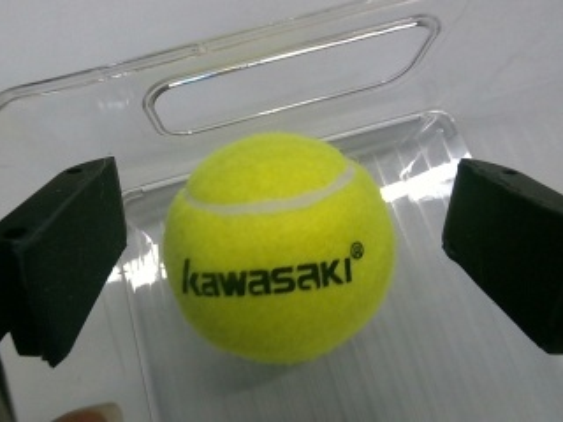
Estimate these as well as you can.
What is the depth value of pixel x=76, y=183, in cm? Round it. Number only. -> 8
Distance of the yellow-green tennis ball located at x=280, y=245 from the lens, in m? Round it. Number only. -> 0.10
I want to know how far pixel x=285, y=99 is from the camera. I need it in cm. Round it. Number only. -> 17
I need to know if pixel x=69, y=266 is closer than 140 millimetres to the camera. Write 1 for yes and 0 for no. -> 1
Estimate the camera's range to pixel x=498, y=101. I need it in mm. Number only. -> 172
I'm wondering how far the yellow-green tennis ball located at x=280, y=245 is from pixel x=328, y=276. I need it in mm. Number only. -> 15
